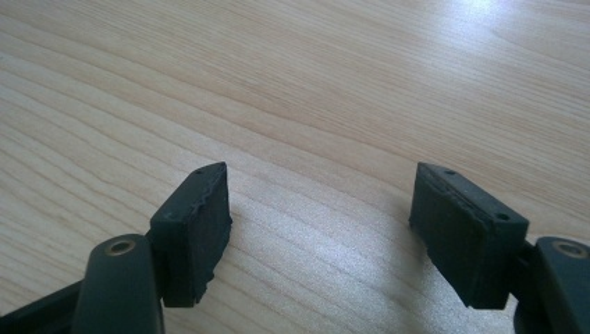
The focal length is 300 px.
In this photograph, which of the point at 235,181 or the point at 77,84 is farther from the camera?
the point at 77,84

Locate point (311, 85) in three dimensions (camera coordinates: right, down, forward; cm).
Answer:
(0.8, -3.8, 14.0)

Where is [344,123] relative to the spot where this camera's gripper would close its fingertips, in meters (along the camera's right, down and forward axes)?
(0.013, -0.025, 0.017)

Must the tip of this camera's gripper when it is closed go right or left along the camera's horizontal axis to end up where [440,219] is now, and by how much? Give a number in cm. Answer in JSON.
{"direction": "right", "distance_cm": 2.8}

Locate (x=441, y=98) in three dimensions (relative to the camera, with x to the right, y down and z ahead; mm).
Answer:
(66, -31, 136)

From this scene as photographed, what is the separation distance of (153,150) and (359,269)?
0.301ft

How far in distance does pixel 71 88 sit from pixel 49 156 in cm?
3.8

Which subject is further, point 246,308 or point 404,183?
point 404,183

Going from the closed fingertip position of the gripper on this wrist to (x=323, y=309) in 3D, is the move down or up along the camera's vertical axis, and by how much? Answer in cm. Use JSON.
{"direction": "down", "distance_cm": 3.8}

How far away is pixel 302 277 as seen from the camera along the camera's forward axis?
0.323 ft

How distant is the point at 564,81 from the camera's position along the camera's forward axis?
0.460 ft

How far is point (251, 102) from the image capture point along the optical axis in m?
0.136

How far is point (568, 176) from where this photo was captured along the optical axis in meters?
0.115

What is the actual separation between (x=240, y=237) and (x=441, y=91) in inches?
4.31

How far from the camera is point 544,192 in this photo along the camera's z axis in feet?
0.368

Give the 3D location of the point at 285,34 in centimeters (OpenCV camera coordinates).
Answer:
(-0.4, -7.0, 15.9)

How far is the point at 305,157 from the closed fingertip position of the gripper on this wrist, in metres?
0.014

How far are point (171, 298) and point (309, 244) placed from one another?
0.162 ft

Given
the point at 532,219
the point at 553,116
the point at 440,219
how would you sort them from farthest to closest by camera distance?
1. the point at 553,116
2. the point at 532,219
3. the point at 440,219

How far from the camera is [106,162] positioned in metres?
0.121

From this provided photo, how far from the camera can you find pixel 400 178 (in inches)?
4.56

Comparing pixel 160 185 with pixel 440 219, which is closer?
pixel 440 219

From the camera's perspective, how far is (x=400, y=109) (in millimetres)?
133

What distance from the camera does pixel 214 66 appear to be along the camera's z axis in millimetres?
148

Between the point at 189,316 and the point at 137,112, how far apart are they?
90 mm

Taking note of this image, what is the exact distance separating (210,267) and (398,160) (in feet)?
0.267

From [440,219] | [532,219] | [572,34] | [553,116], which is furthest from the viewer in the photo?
[572,34]
